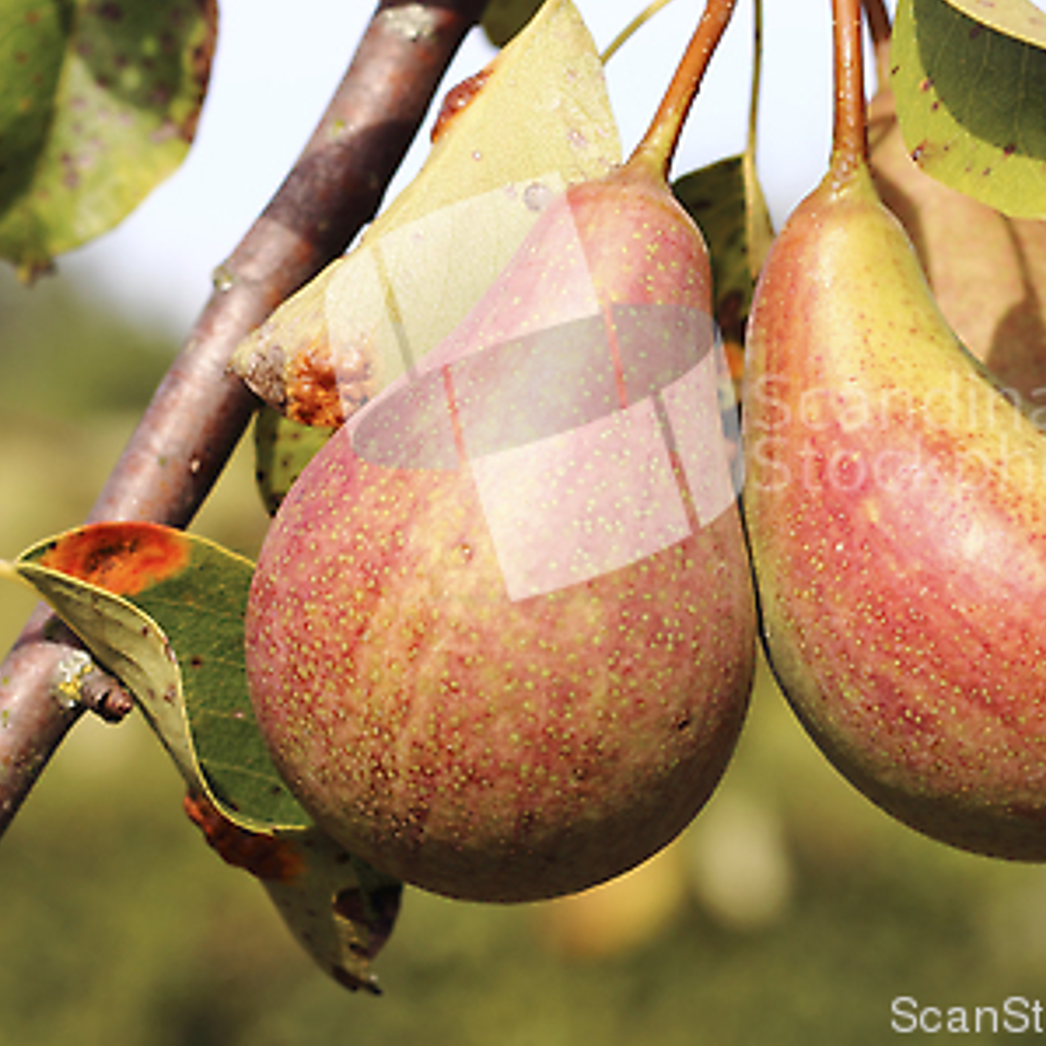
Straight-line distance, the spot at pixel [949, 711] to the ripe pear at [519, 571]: 5.0 cm.
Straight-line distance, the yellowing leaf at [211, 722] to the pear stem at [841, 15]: 11.5 cm.
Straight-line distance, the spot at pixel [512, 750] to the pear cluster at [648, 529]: 2.8 cm.
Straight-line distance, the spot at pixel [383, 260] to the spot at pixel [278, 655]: 4.7 cm.
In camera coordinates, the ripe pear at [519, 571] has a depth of 20.9 cm.
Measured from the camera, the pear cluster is 21.7 cm away.
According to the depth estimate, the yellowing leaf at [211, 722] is 23.7 cm from the camera.
